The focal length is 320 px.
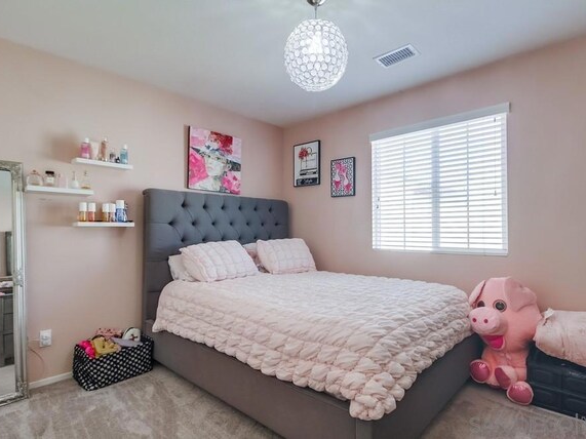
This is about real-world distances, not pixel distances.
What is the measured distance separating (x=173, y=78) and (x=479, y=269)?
274 cm

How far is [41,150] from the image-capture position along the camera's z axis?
7.11ft

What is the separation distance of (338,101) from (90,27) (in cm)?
192

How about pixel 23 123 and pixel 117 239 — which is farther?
pixel 117 239

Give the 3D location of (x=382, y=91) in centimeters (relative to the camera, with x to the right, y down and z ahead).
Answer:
(77, -110, 274)

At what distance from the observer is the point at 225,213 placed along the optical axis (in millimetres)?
3018

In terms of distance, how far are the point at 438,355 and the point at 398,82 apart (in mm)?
2053

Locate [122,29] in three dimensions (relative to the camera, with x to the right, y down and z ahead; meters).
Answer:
(-1.01, -1.13, 1.92)

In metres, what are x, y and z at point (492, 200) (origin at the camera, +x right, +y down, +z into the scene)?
(1.44, -0.14, 2.28)

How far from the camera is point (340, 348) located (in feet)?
4.23

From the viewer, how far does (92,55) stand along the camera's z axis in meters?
2.23

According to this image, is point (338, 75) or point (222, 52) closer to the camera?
point (338, 75)

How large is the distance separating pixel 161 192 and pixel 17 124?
0.95 m

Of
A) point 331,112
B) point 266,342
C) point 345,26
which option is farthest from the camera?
point 331,112

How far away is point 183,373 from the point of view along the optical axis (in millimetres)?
2119

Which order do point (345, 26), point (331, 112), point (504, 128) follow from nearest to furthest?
point (345, 26) < point (504, 128) < point (331, 112)

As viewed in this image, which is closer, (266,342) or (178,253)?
(266,342)

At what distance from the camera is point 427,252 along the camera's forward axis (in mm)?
2572

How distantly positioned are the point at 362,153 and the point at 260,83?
3.65ft

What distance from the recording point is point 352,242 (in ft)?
10.0

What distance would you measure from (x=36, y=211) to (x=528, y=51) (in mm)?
3442

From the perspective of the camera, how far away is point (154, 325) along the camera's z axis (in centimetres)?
235

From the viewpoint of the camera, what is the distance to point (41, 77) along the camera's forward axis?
217 cm
